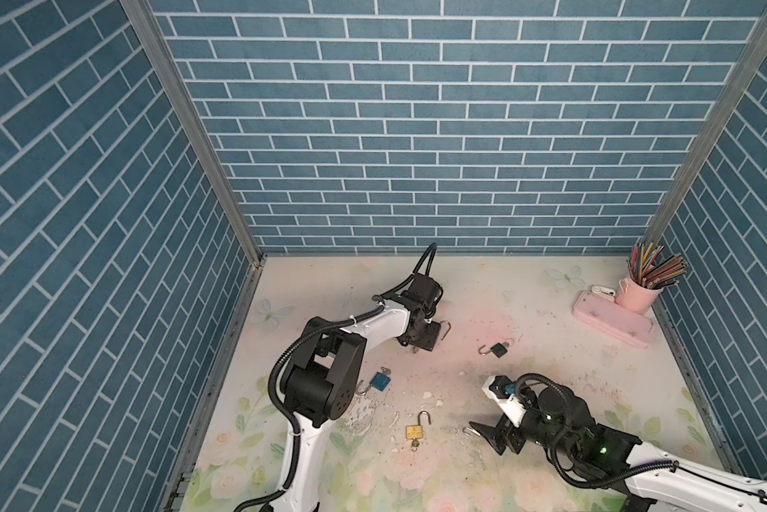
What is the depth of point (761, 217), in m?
0.823
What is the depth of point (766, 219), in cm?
80.8
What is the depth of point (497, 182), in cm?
107.9
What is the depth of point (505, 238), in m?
1.232
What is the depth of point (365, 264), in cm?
122.4
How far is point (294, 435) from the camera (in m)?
0.587
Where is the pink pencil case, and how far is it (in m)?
(605, 314), 1.076 m
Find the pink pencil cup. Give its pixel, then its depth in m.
(641, 300), 1.058 m
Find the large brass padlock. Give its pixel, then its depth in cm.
(413, 432), 88.6 cm
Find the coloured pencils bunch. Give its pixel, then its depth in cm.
(647, 264), 106.0 cm
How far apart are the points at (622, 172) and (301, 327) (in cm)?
93.2
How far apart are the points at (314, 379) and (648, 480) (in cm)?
47.9
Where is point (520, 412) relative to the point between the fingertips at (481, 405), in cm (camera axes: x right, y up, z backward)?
5.6, 1.4, 9.3
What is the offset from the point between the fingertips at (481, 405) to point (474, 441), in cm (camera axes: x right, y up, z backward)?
-0.8, -9.8, -7.5
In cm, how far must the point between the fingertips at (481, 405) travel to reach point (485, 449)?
13.1
